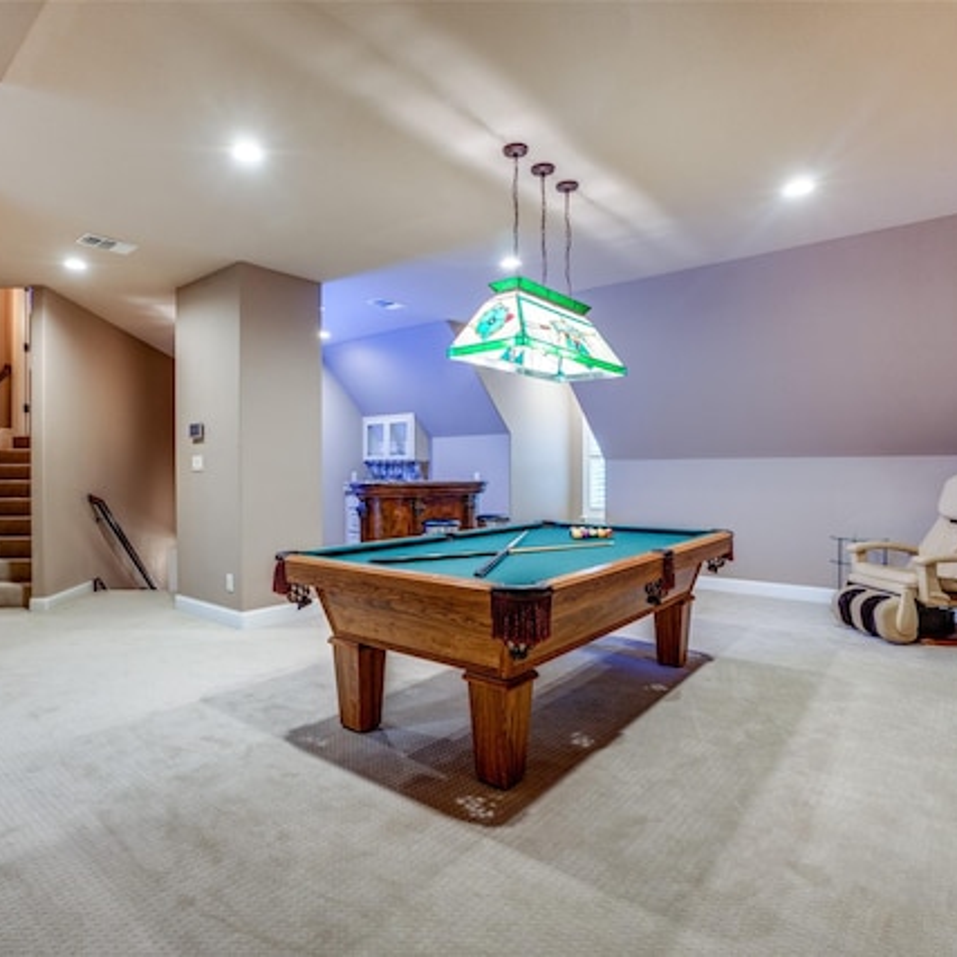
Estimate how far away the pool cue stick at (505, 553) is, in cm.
282.9
